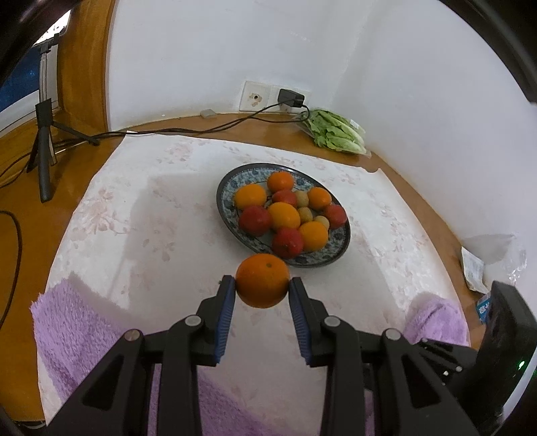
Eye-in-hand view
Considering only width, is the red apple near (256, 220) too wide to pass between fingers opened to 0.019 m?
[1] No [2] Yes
[2]

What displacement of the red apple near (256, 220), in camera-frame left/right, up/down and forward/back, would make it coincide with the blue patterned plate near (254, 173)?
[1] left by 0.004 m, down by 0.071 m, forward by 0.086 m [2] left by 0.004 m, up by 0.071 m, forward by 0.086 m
[2]

